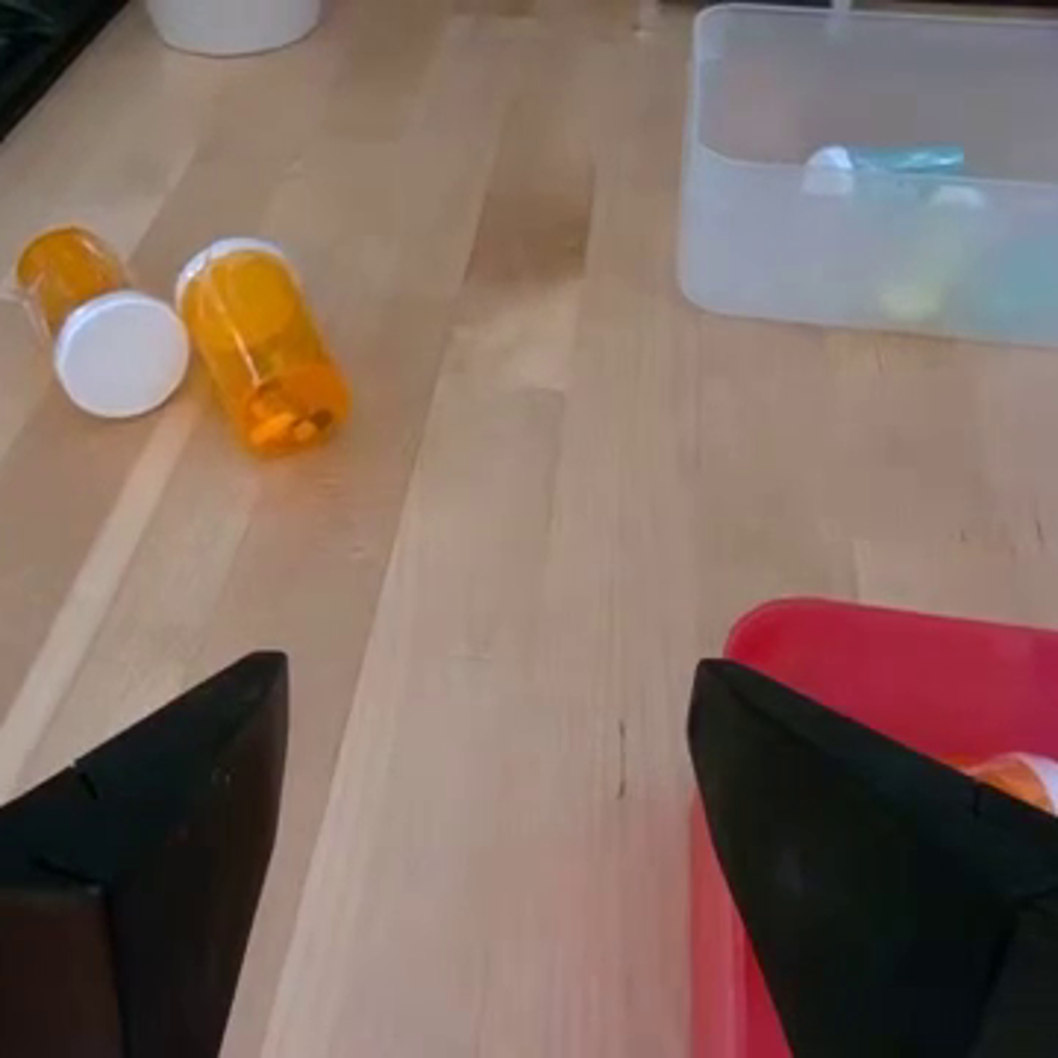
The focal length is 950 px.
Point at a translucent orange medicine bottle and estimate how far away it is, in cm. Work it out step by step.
Location: (245, 312)
Opposite edges: (213, 245), (307, 444)
Span in the image = sqrt((307 - 213)^2 + (444 - 245)^2) = 220 px
Physical span ≈ 7.7 cm
Depth = focal length * physical span / span in the image = 950 * 7.7 / 220 = 33.2 cm
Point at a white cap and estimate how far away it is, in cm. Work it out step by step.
Location: (121, 348)
Opposite edges: (54, 354), (186, 354)
Span in the image = 186 - 54 = 132 px
Physical span ≈ 4.5 cm
Depth = focal length * physical span / span in the image = 950 * 4.5 / 132 = 32.4 cm
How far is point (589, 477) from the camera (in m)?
0.318
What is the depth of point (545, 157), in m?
0.448
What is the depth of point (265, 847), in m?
0.097
